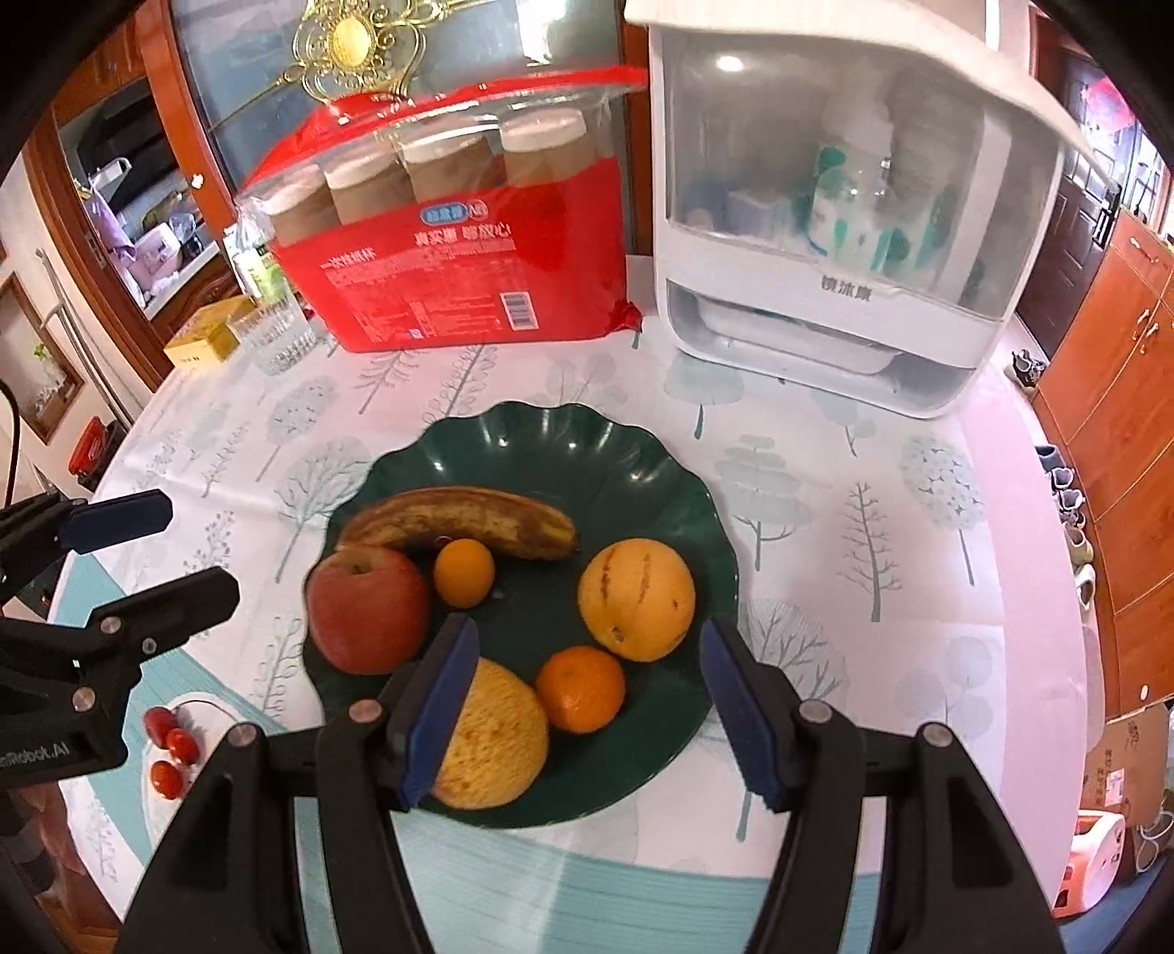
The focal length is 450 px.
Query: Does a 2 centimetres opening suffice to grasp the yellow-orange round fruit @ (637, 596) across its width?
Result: Nope.
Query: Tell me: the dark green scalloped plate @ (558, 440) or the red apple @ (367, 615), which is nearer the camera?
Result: I'd say the red apple.
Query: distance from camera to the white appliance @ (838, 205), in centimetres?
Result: It's about 18.5 centimetres away.
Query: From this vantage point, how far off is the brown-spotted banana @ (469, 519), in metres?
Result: 0.224 metres, roughly.
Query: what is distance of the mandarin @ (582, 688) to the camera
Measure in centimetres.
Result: 17.5 centimetres, roughly.
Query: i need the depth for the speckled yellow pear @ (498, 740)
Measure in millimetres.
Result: Depth: 140 millimetres.
